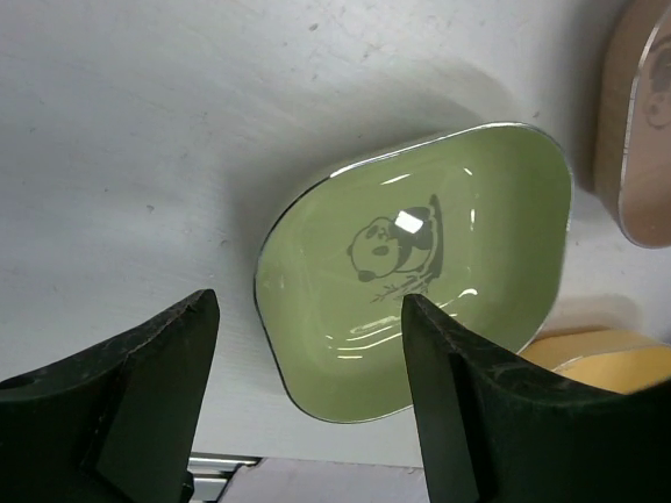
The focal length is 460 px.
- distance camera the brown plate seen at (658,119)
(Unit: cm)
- Approximately 23.6 centimetres.
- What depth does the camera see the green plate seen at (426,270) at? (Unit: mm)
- Approximately 241 millimetres.
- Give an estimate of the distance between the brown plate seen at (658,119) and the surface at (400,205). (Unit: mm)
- Approximately 145 millimetres.
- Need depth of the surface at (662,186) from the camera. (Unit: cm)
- Approximately 25.2 centimetres.
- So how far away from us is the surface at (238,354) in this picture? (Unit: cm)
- Approximately 23.1 centimetres.
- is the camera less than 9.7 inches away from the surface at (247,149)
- Yes.
